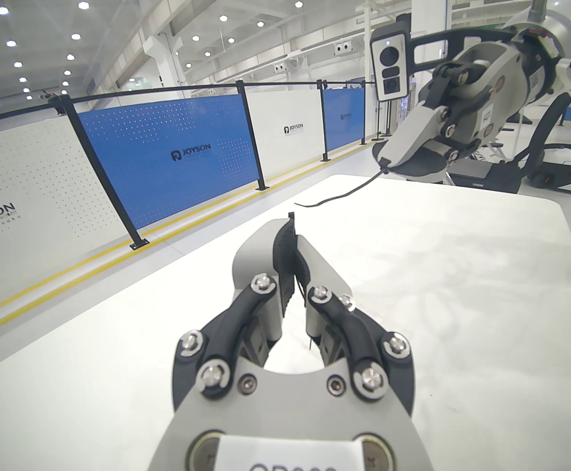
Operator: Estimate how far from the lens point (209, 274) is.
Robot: 363 millimetres
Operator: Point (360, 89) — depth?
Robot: 3546 millimetres
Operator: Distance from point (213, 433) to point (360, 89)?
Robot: 4490 millimetres
